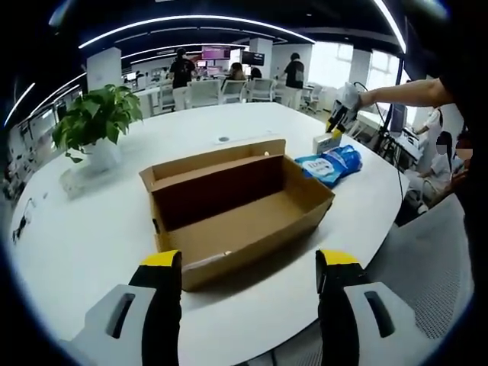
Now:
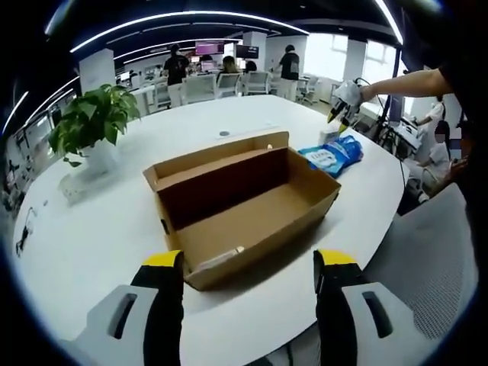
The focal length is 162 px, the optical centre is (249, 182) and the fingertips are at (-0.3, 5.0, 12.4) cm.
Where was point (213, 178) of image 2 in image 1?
[208, 182]
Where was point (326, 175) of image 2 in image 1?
[320, 184]
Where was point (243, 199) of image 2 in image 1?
[237, 204]
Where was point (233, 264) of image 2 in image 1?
[219, 267]
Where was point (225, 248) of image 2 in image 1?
[215, 251]
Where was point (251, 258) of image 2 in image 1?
[237, 262]
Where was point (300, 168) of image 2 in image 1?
[295, 176]
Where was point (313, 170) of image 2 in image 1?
[307, 178]
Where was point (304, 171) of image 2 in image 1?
[298, 179]
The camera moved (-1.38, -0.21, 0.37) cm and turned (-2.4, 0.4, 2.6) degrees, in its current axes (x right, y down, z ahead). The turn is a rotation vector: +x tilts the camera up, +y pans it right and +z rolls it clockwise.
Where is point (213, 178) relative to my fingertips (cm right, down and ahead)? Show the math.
In image 1: (208, 182)
Lens distortion: small
Without the rotation = (208, 182) rotated by (2.4, -0.4, -2.6) degrees = (207, 177)
Parallax in x = 207 - 213 = -6 px, too small to triangulate
Estimated depth ≈ 28.5 cm
Right of the camera ≈ -6.6 cm
Down from the camera ≈ -0.6 cm
Offset = (right, down, depth) - fingertips = (-6.6, -0.6, 28.5) - (-0.3, 5.0, 12.4) = (-6.3, -5.6, 16.1) cm
Would closing now pinch that exact spot? no
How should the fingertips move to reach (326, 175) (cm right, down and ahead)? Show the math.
In image 1: (320, 184)
Lens distortion: small
Without the rotation = (320, 184) rotated by (2.4, -0.4, -2.6) degrees = (319, 174)
Parallax in x = 319 - 326 = -7 px, too small to triangulate
Estimated depth ≈ 28.0 cm
Right of the camera ≈ 14.4 cm
Down from the camera ≈ -1.2 cm
Offset = (right, down, depth) - fingertips = (14.4, -1.2, 28.0) - (-0.3, 5.0, 12.4) = (14.7, -6.2, 15.6) cm
Would closing now pinch that exact spot? no
